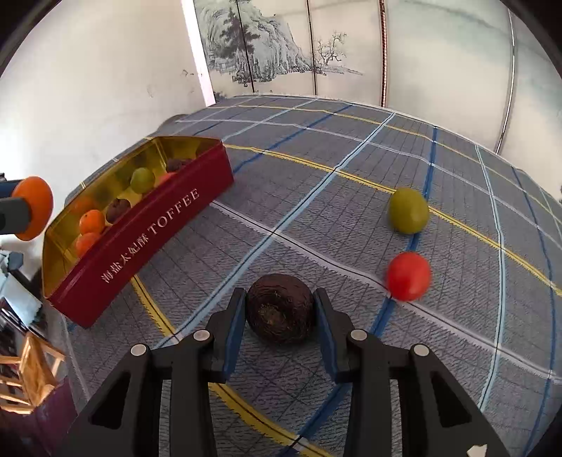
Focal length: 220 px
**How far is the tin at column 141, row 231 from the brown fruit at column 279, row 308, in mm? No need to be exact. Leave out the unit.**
132

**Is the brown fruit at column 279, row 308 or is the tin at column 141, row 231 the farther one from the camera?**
tin

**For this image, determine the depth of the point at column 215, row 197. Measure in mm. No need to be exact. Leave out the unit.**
216

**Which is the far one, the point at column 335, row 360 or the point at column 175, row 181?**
point at column 175, row 181

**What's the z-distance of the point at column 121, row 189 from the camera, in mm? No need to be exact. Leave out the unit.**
258

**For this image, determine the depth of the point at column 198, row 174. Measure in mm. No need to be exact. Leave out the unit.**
184

